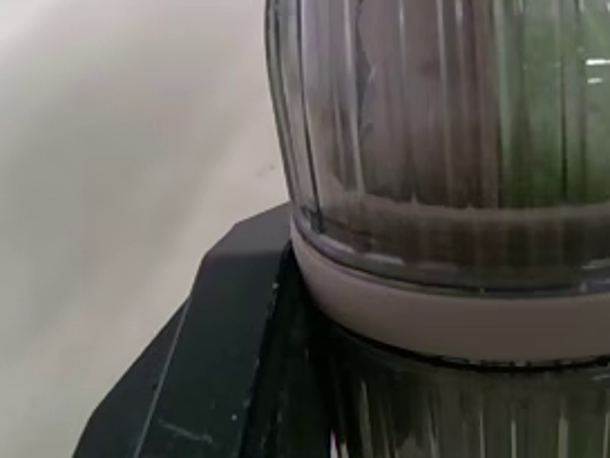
Would you say the point at (389,157) or the point at (186,231) is farther from the camera?
[A] the point at (389,157)
[B] the point at (186,231)
[B] the point at (186,231)
What distance separates the point at (48,36) from the camera?
[A] 70.3 cm
[B] 17.5 cm
[C] 35.1 cm
[C] 35.1 cm
From where this photo was taken, how far away is the point at (553,7)?
[A] 1.9 cm
[B] 3.3 cm
[C] 5.7 cm
[D] 9.8 cm
[C] 5.7 cm
Say the depth of the point at (570,7).
[A] 5.7 cm
[B] 25.8 cm
[C] 2.7 cm
[D] 12.1 cm
[A] 5.7 cm
Camera-to-point at (416,356) range?
[A] 6.7 cm
[B] 11.3 cm
[C] 18.9 cm
[A] 6.7 cm
